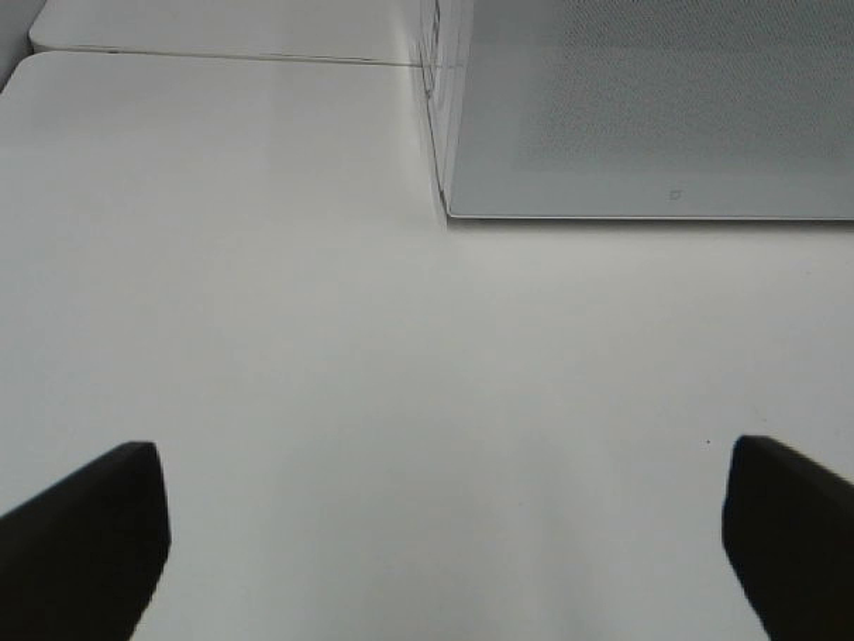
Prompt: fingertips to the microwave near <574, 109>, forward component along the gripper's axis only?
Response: About 36.8 cm

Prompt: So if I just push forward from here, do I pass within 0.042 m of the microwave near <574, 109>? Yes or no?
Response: No

